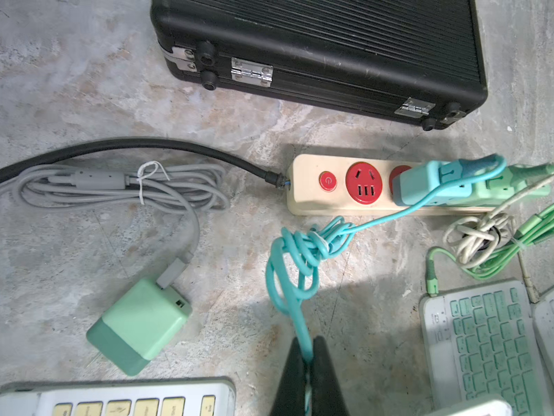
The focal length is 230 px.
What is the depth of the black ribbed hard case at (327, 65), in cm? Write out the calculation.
Real size ≈ 28.9 cm
Edges: (167, 65), (483, 65)
Size in pixels = 483 - 167 = 316 px
Distance = focal length * real size / size in pixels = 230 * 28.9 / 316 = 21.0 cm
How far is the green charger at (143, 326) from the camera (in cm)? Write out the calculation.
Real size ≈ 4.1 cm
Edges: (116, 302), (164, 345)
Size in pixels = sqrt((164 - 116)^2 + (345 - 302)^2) = 64 px
Distance = focal length * real size / size in pixels = 230 * 4.1 / 64 = 14.7 cm
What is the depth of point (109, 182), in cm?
16.4
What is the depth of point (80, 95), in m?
0.187
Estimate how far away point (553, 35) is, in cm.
39.0
